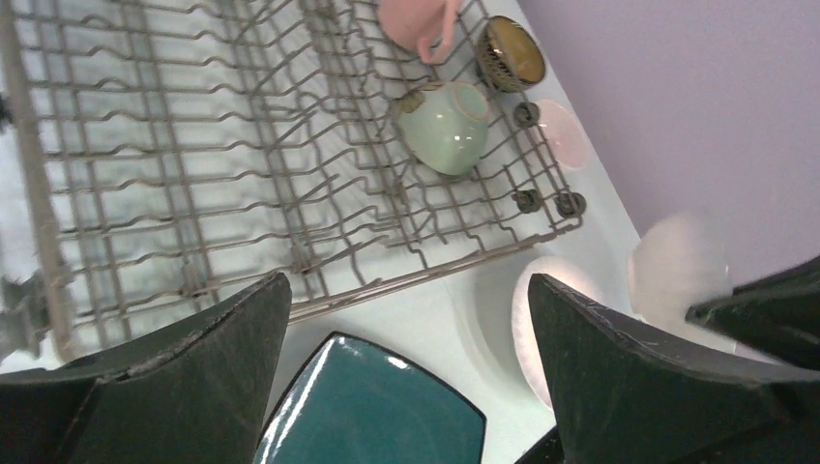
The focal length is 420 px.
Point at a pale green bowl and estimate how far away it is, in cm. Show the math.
Position in the image: (442, 110)
Endpoints: (439, 172), (442, 82)
Size in the image = √((442 - 439)² + (172 - 82)²) = 90 px
Actual size ≈ 9.8 cm
Distance = focal length × actual size / size in the image = 420 × 9.8 / 90 = 45.7 cm
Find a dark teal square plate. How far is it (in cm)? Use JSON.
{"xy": [366, 411], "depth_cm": 32.6}
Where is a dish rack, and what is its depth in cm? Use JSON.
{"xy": [223, 169], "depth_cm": 35.3}
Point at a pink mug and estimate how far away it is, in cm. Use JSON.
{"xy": [414, 19], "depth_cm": 49.5}
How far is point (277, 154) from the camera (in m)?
0.386
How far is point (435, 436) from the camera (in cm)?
35.0
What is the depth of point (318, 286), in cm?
36.2
